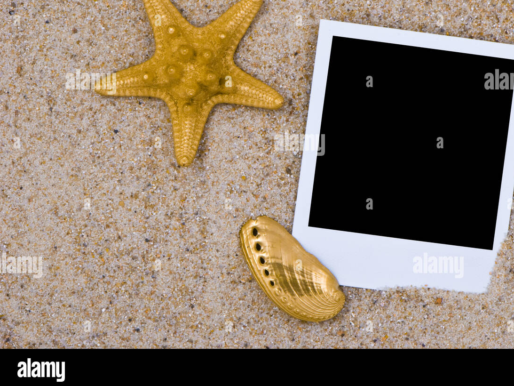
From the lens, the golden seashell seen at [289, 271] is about 18 centimeters away.
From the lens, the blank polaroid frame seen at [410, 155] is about 19 centimeters away.
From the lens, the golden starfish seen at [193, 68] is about 17 centimeters away.
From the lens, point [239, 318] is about 19 centimeters away.
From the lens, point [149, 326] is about 19 centimeters away.
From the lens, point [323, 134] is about 19 centimeters away.
